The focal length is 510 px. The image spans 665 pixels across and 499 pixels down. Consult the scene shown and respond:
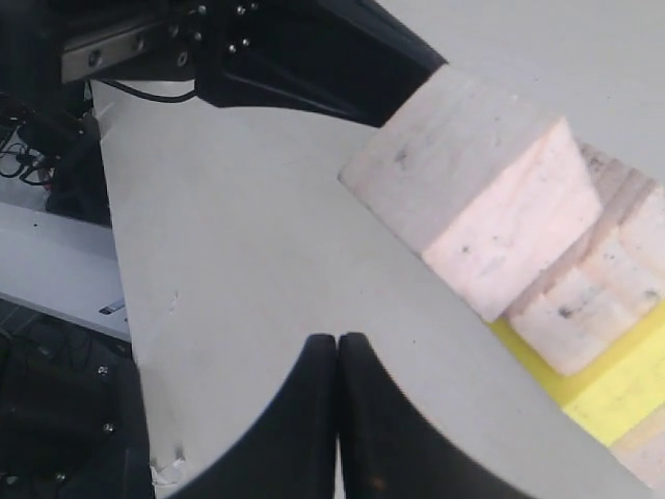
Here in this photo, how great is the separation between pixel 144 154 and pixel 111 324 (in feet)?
2.452

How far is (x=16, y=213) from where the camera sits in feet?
4.128

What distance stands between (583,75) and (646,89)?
50 millimetres

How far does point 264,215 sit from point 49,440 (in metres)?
0.285

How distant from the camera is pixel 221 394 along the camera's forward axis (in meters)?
0.460

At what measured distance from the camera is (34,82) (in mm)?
148

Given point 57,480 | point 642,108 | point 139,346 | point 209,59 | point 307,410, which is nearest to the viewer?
point 307,410

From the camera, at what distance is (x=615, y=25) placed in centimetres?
40.0

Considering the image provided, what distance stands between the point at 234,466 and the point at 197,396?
0.443 meters

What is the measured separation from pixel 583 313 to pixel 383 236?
11.70 inches

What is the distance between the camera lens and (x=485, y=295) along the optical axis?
0.403 ft

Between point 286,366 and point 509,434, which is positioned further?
point 286,366

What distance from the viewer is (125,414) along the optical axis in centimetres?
49.3

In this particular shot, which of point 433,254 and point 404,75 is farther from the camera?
point 404,75

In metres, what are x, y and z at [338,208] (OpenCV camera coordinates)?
(0.007, -0.020, 0.490)

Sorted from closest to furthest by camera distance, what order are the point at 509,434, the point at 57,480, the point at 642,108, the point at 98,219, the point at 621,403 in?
the point at 621,403 < the point at 509,434 < the point at 642,108 < the point at 57,480 < the point at 98,219

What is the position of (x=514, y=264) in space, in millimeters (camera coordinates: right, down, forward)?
(43, 8, 121)

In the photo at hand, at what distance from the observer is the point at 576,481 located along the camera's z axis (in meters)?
0.268

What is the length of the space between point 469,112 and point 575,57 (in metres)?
0.350

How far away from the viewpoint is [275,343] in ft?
1.478

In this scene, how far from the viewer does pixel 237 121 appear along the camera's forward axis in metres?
0.707

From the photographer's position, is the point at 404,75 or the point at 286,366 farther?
the point at 286,366

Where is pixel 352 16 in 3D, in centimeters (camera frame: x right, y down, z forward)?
(0.8, -7.7, 18.6)
